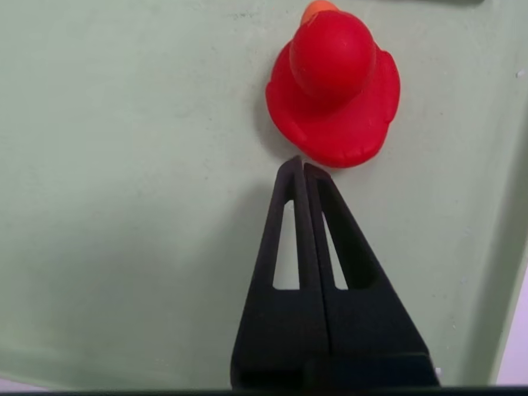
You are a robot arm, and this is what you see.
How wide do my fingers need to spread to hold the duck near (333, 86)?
0.045 m
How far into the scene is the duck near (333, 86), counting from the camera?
0.110 m
